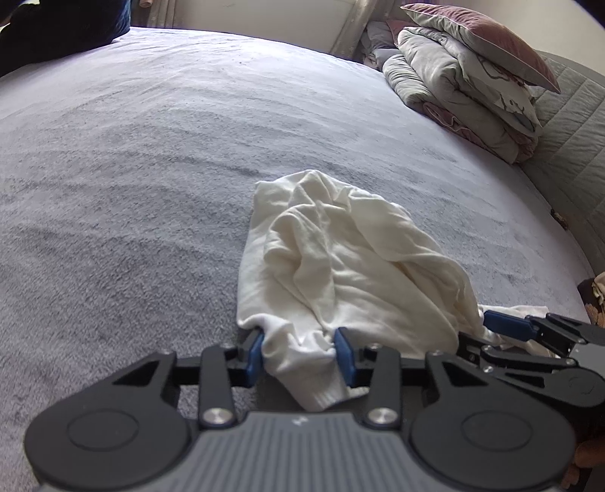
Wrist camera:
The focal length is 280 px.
From where the picture was taken, the spot at pixel x=231, y=414 is about 6.1 cm away.
Between the spot at pixel x=104, y=354 and the spot at pixel x=283, y=187, the one lying at greater depth is the spot at pixel x=283, y=187.
Looking through the camera, the spot at pixel x=464, y=252 is about 29.6 cm away.
Looking through the camera, the spot at pixel x=301, y=309 is about 16.1 cm away.
From the camera's viewpoint, the closer of the spot at pixel x=390, y=367 and the spot at pixel x=73, y=170 is the spot at pixel x=390, y=367.
